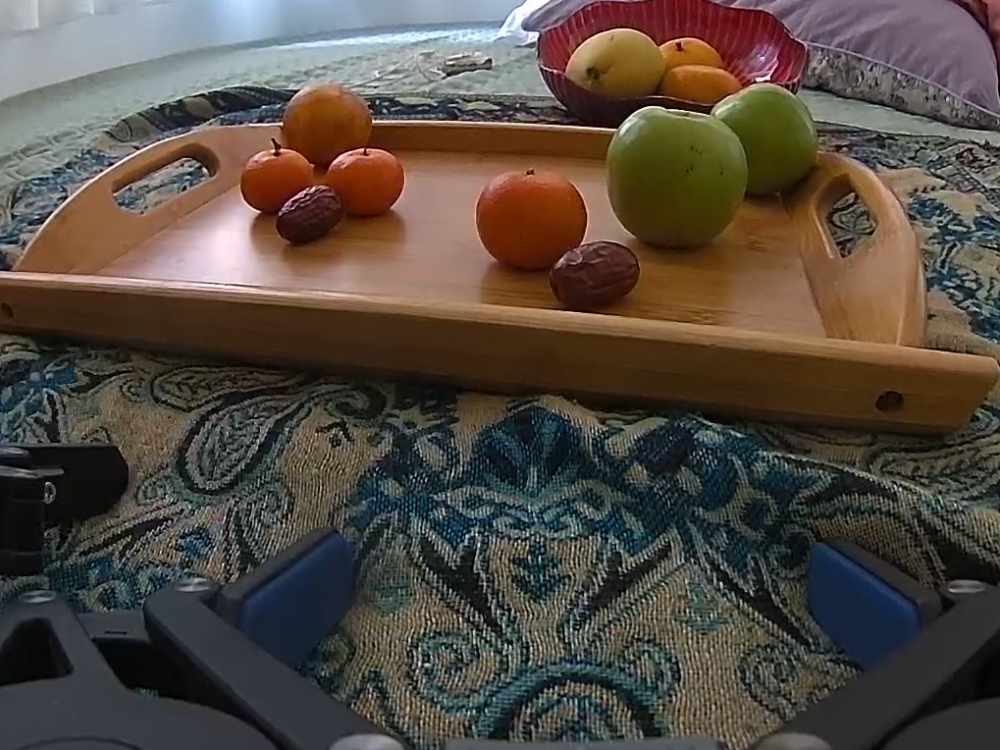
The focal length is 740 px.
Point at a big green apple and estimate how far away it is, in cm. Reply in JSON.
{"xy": [676, 168], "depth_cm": 26.6}
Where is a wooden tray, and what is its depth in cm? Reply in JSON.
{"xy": [147, 283], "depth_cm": 21.2}
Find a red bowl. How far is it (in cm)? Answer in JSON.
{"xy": [752, 44], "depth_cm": 57.8}
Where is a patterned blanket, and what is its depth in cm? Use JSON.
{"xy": [567, 571], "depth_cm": 14.8}
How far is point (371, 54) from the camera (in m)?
1.003
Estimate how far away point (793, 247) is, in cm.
30.1
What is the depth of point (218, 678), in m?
0.065
